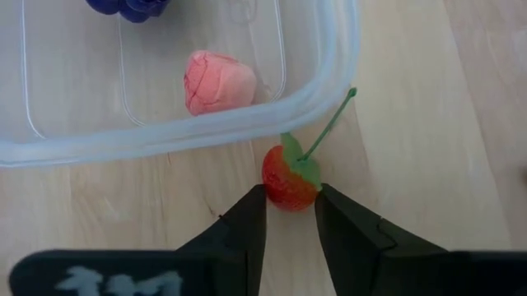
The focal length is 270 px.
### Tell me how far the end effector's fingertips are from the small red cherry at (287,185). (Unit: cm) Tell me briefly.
0.9 centimeters in a straight line.

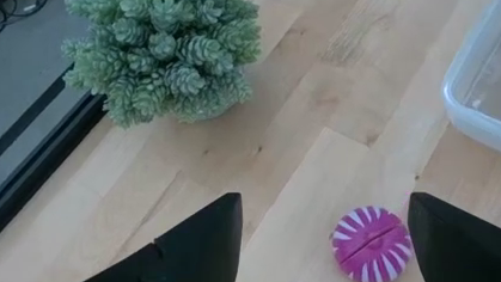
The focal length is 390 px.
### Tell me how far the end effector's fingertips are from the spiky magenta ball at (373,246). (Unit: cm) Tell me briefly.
16.5 centimeters in a straight line.

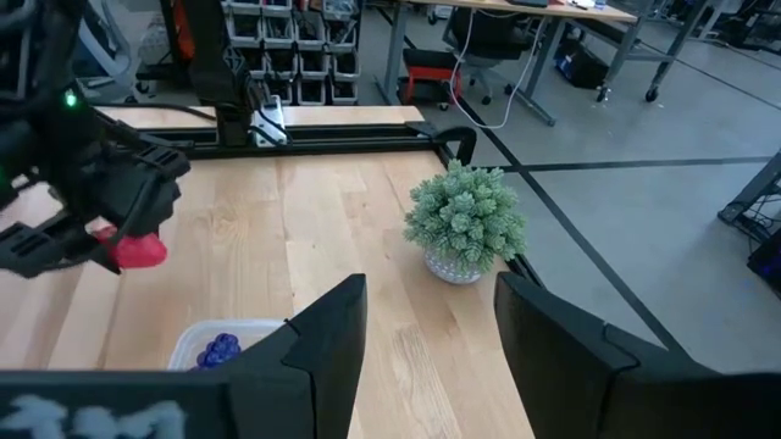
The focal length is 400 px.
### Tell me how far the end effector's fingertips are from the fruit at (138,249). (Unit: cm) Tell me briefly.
36.8 centimeters in a straight line.

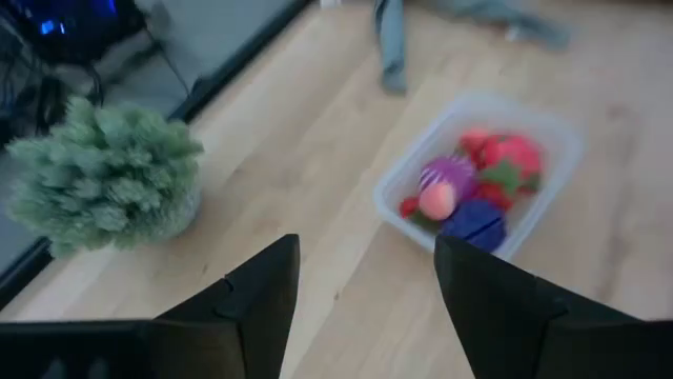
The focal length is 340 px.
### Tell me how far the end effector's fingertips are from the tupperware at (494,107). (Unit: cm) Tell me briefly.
28.8 centimeters in a straight line.

